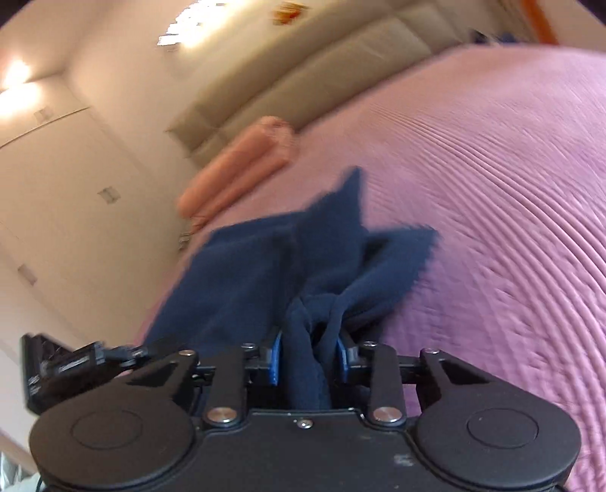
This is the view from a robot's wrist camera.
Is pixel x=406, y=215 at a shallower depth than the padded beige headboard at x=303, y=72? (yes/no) yes
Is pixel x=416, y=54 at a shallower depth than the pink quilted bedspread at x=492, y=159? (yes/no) no
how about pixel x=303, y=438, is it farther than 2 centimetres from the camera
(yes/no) yes
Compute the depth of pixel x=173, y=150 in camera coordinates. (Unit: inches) 71.4 inches
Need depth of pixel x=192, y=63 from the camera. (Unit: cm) 151.6 centimetres
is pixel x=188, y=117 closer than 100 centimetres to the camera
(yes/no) no
